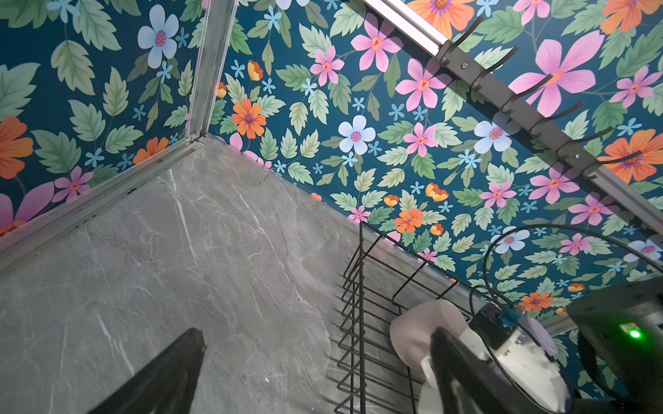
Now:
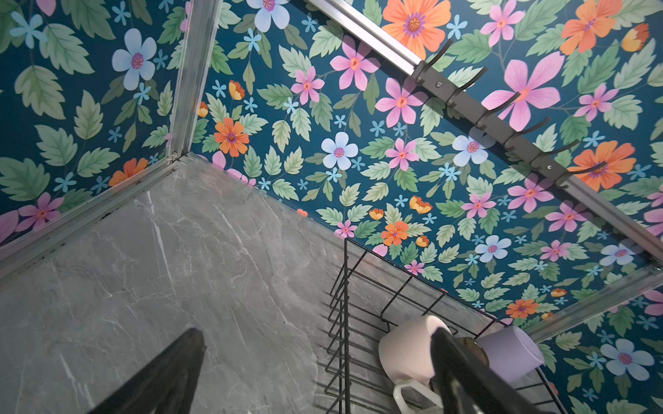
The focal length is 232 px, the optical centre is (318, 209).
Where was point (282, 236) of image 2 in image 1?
[297, 218]
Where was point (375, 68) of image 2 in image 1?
[397, 48]
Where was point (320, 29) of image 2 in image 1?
[342, 6]
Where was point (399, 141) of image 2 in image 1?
[418, 125]
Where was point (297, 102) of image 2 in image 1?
[316, 84]
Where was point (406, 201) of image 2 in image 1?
[422, 188]
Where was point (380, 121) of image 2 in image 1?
[400, 104]
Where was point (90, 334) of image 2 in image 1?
[122, 298]
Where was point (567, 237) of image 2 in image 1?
[591, 231]
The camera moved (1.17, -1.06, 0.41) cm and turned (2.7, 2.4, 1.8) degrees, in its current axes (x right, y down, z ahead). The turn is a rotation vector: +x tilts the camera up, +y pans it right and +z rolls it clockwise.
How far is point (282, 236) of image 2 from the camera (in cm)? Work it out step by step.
Match in image 1: (297, 218)
Lens distortion: small
Corrected for the turn = (297, 218) rotated by (-2.7, -2.4, -1.8) degrees = (288, 230)
Disparity in x = 288 − 282 = 6 px, too small to triangulate
Estimated depth ≈ 52.4 cm
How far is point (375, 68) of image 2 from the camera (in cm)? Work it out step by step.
Match in image 1: (397, 48)
Lens distortion: small, but non-square pixels can throw off triangulation
Estimated depth ≈ 47.0 cm
